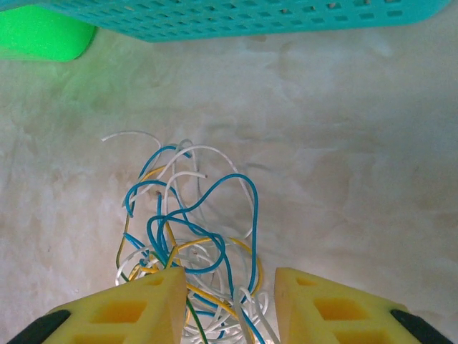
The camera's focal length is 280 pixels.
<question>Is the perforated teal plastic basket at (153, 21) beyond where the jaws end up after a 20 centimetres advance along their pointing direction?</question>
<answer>no</answer>
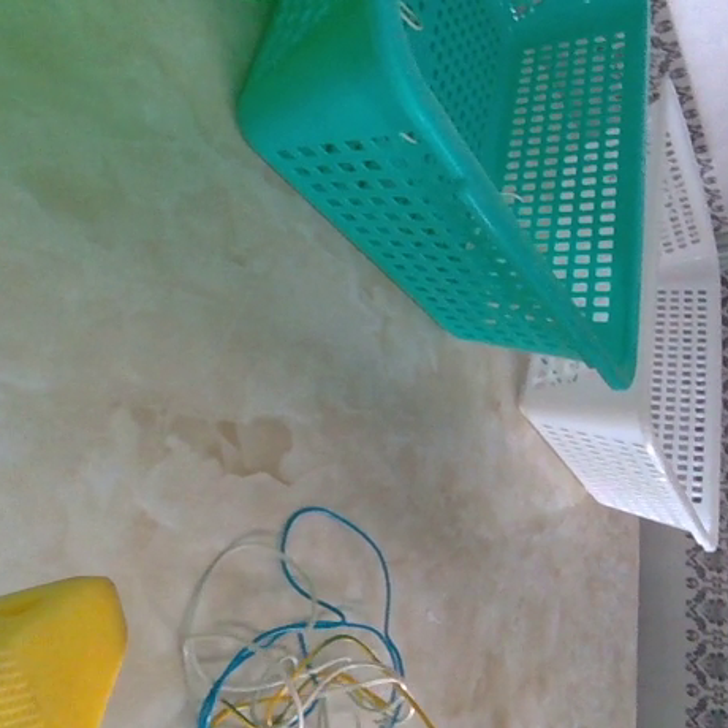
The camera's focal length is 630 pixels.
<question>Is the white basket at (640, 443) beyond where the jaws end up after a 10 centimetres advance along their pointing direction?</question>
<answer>yes</answer>
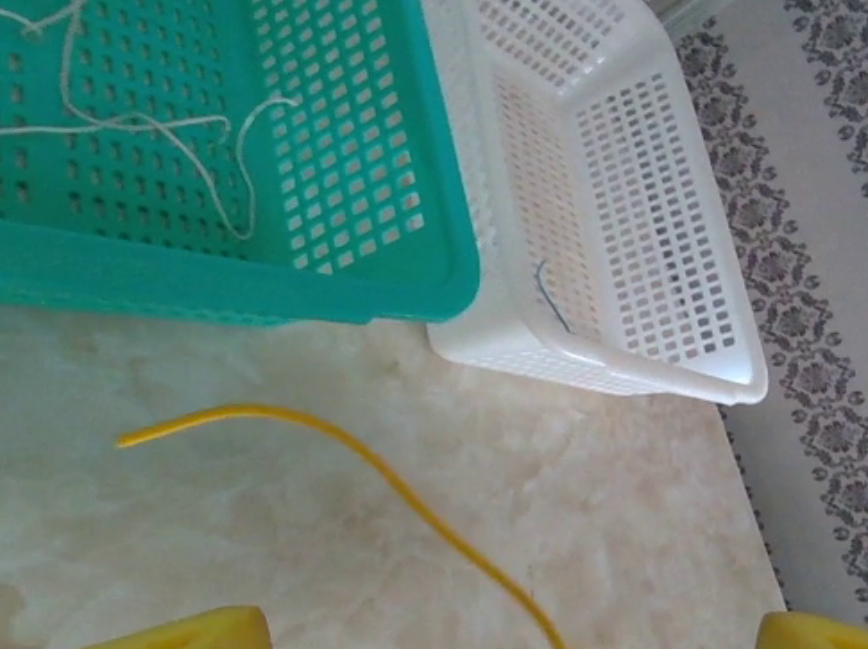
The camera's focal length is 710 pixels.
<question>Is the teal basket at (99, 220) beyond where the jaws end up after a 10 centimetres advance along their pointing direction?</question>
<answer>yes</answer>
